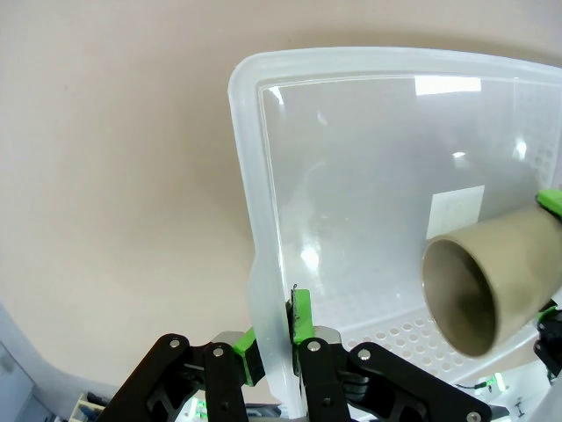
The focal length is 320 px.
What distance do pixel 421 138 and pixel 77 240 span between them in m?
0.311

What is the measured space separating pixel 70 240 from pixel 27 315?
22.3cm

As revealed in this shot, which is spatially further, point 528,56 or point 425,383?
point 528,56

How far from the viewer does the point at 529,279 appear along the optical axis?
14.2 centimetres

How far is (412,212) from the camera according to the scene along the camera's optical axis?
0.214m

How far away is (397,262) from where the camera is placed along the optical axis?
0.232 meters

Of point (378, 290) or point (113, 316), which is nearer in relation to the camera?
point (378, 290)

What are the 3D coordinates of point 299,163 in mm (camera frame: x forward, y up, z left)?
(184, 30, -10)

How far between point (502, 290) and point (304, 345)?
0.117 m

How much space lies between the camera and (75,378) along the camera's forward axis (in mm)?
427

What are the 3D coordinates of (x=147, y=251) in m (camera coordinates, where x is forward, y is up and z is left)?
(0.270, -0.033, 0.121)

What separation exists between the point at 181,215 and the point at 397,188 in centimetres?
16.6

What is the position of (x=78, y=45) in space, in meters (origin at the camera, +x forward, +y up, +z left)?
(0.180, 0.127, 0.152)

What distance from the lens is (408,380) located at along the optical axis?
8.0 cm

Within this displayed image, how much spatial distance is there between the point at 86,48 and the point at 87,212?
0.143 m

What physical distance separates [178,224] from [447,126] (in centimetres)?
21.7

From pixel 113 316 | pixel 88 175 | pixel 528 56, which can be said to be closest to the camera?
pixel 528 56

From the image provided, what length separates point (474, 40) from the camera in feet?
0.553

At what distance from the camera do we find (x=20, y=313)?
353 mm

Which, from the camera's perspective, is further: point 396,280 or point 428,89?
point 396,280

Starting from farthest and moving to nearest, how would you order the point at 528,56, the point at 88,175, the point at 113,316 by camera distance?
the point at 113,316, the point at 88,175, the point at 528,56

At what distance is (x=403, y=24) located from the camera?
0.559ft

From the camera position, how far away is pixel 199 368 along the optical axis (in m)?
0.095
